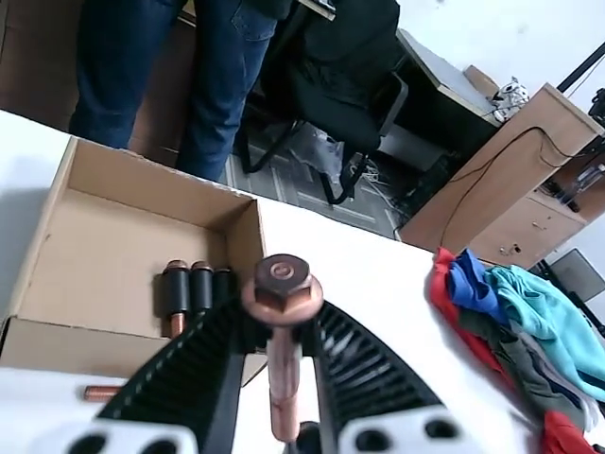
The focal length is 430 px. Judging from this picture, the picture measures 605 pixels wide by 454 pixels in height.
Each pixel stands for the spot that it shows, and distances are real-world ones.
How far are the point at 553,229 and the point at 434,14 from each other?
1130mm

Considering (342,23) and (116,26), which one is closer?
(116,26)

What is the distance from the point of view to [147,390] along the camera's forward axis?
87 millimetres

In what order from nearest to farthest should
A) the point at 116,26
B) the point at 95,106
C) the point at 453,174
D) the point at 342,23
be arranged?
1. the point at 116,26
2. the point at 95,106
3. the point at 342,23
4. the point at 453,174

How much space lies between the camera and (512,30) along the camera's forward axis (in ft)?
6.942

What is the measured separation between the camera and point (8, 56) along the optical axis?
0.962 meters

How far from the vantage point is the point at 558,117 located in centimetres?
159.5

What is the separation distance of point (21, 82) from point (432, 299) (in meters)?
1.044

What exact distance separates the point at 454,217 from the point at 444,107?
0.551m

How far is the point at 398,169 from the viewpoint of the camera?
2.517 m

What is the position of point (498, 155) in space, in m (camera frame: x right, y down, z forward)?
(0.808, -0.296, 1.777)

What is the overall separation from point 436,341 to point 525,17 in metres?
2.172

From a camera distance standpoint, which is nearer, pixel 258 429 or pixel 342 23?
pixel 258 429

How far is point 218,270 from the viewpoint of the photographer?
0.349 m

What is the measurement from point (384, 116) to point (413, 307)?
145.3 centimetres

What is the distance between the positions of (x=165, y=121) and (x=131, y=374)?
0.999 metres

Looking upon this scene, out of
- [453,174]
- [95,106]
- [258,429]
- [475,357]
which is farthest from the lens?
[453,174]

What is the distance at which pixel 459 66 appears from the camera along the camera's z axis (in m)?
2.200

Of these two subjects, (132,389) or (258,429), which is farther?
(258,429)

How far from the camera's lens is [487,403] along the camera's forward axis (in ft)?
1.498

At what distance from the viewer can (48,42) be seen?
0.951 m

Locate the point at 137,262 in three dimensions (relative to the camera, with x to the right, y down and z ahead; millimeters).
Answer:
(-129, 28, 333)

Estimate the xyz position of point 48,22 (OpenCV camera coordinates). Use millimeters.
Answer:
(-552, -443, 922)
